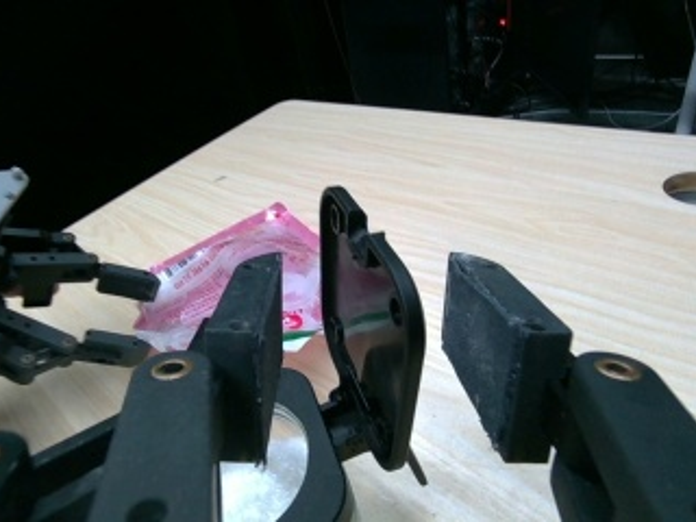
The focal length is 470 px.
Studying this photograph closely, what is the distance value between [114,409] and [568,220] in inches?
13.96

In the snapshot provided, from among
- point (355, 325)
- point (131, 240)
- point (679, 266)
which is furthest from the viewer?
point (131, 240)

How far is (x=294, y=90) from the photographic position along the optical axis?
5.157 feet

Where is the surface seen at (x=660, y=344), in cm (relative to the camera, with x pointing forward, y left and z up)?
(26.9, -17.2, -4.6)

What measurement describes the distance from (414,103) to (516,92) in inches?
22.78

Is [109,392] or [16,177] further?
[109,392]

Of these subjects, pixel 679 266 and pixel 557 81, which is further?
pixel 557 81

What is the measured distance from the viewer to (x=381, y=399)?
0.126 m

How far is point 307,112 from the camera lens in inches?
26.11

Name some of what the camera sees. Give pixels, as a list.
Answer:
- packet (222, 266)

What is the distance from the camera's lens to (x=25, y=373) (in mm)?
246

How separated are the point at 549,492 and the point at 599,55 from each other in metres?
2.023

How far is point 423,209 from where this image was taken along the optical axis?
0.418 m

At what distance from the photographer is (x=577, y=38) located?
1527 millimetres

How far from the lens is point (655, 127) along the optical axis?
1570mm

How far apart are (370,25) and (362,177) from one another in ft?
3.830

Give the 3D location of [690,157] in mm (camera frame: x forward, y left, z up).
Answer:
(403, -282, 85)

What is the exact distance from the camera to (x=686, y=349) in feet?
0.866
